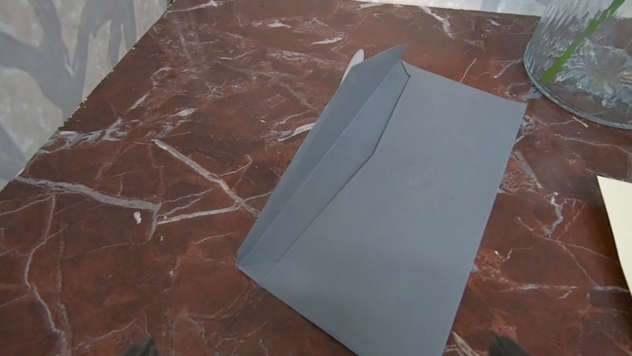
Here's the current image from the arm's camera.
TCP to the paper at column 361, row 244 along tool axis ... 9.0 cm
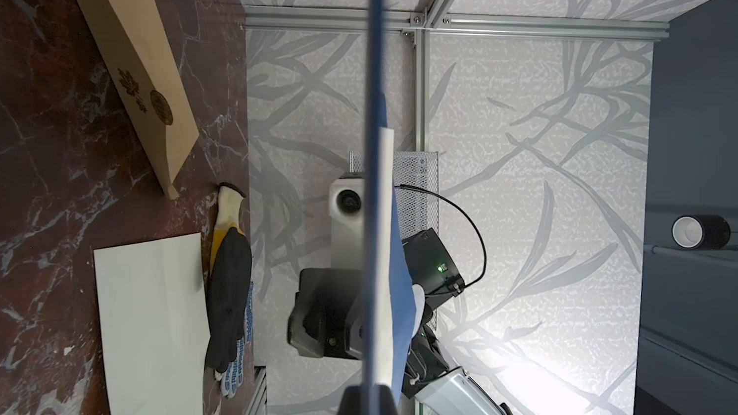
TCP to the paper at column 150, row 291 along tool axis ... 18.6 cm
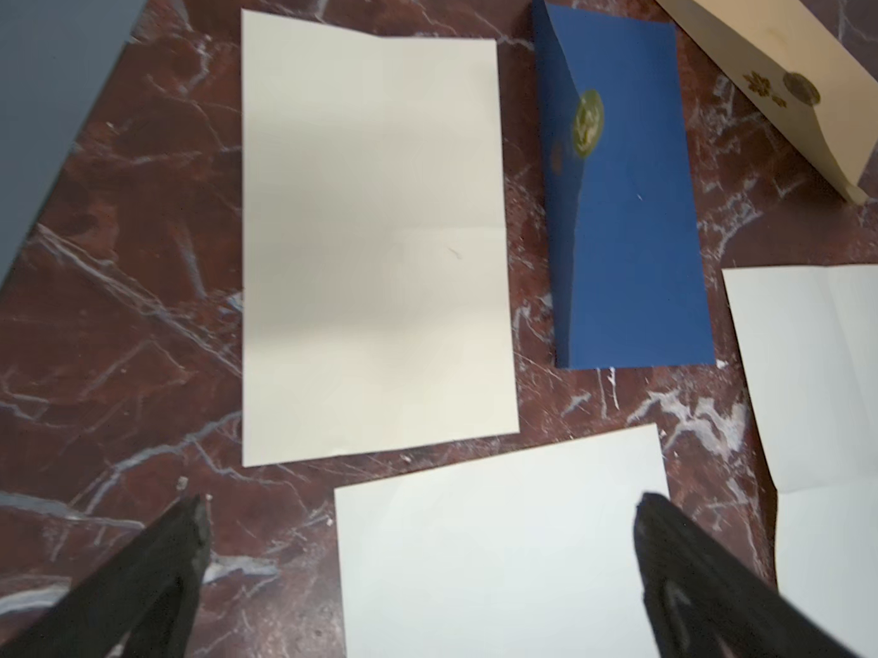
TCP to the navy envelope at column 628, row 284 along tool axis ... 16.9 cm
